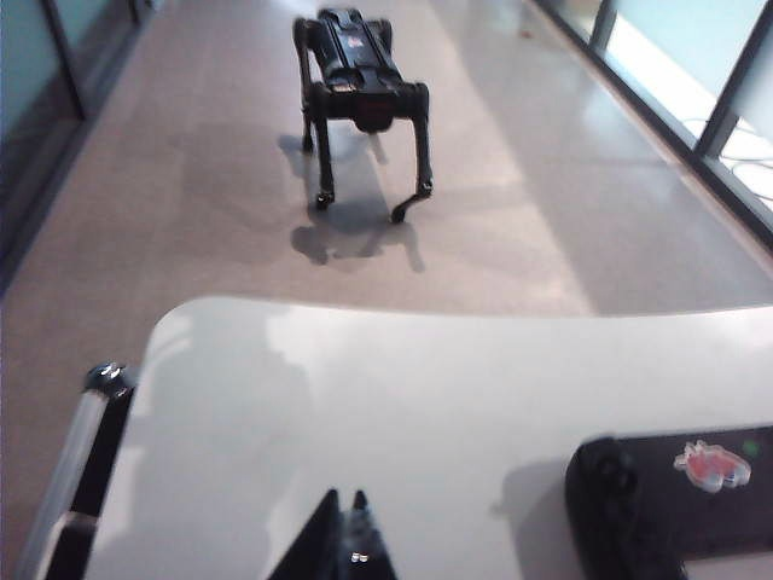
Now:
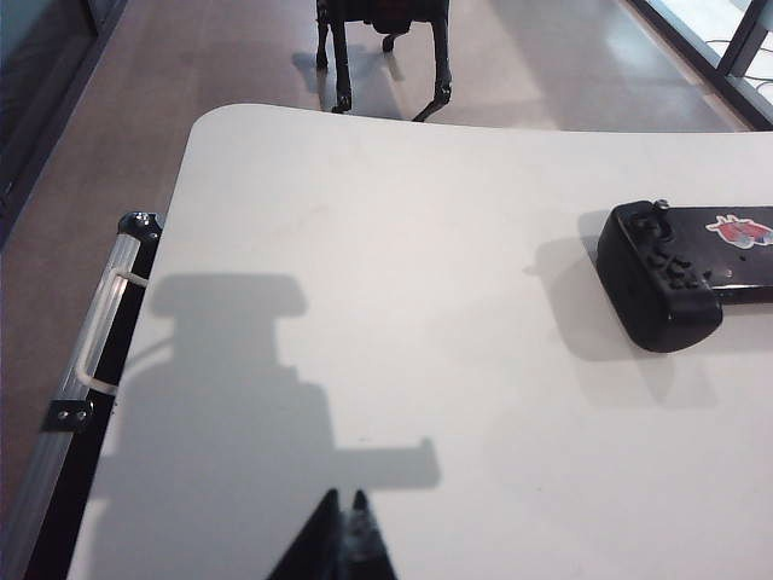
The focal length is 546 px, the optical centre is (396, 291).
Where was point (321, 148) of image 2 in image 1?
[286, 350]
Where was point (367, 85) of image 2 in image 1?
[352, 169]
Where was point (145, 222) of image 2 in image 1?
[111, 376]
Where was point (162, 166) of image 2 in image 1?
[144, 256]
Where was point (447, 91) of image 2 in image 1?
[428, 186]
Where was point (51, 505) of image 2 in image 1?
out of view
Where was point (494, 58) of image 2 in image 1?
[476, 139]
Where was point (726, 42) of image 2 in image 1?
[701, 122]
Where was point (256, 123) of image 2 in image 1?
[221, 322]
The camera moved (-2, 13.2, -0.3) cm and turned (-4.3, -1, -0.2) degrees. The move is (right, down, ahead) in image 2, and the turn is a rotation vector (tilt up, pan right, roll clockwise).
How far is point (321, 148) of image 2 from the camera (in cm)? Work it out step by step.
Same point in image 1: (286, 350)
Lens distortion: small
With the camera's turn undone = (286, 350) rotated by (4.3, 1, 0.2) degrees = (296, 308)
Parallax in y = 308 − 148 = 160 px
Pixels from centre = 308 − 291 = 17 px
Depth = (focal length × move down − pixels from centre × move ahead) ÷ parallax = (546 × 13.2 − 17 × (-0.3)) ÷ 160 = (7207.2 − (-5.1)) ÷ 160 = 7212.3 ÷ 160 = 45.1 cm
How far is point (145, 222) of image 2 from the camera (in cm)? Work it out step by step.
Same point in image 1: (111, 376)
Lens distortion: small
With the camera's turn undone = (111, 376) rotated by (4.3, 1, 0.2) degrees = (125, 333)
Parallax in y = 333 − 222 = 111 px
Pixels from centre = 333 − 291 = 42 px
Depth = (focal length × move down − pixels from centre × move ahead) ÷ parallax = (546 × 13.2 − 42 × (-0.3)) ÷ 111 = (7207.2 − (-12.6)) ÷ 111 = 7219.8 ÷ 111 = 65.0 cm
